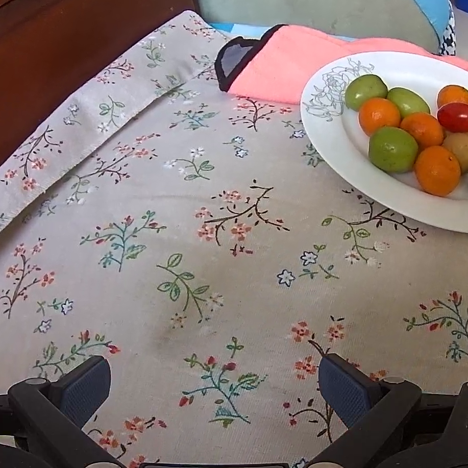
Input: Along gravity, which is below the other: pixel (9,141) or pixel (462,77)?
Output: pixel (462,77)
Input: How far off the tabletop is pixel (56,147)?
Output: 2.4cm
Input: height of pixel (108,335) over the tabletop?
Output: 0.0cm
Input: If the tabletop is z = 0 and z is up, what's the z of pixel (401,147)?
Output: 2.8cm
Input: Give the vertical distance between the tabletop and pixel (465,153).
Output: 2.5cm
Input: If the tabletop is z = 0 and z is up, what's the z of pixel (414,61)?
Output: 2.2cm
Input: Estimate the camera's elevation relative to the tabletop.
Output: 17.7cm
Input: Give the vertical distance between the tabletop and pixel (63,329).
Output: 0.0cm
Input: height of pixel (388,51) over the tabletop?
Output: 2.5cm
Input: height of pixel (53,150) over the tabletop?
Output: 2.4cm
